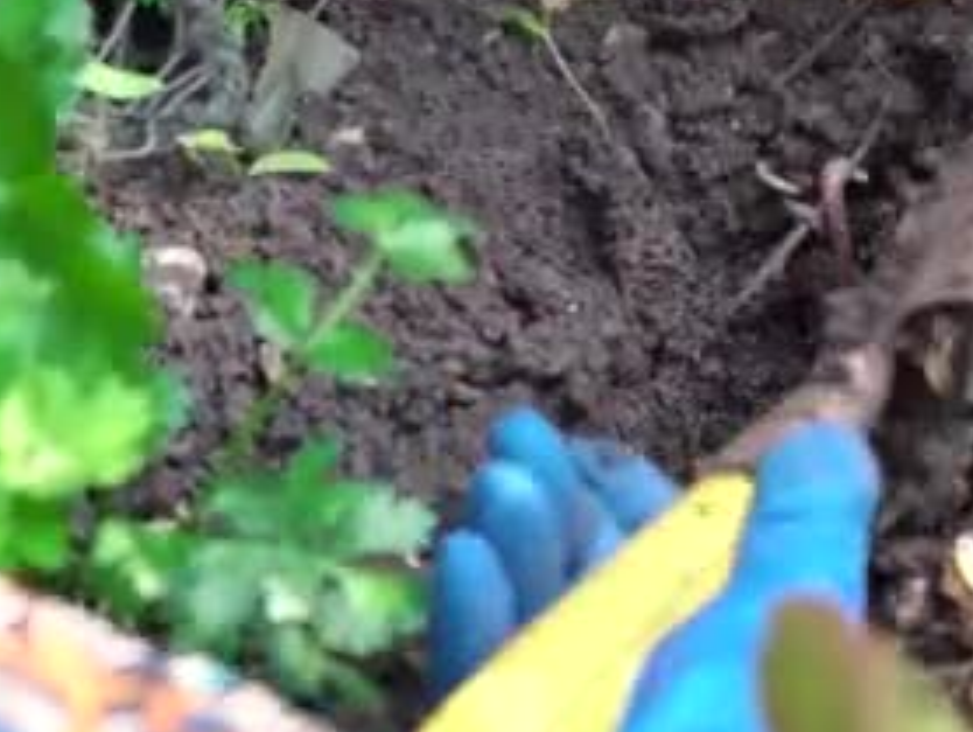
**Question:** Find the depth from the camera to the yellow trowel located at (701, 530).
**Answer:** 138.3 cm

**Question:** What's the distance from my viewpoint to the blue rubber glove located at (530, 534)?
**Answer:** 136.6 cm

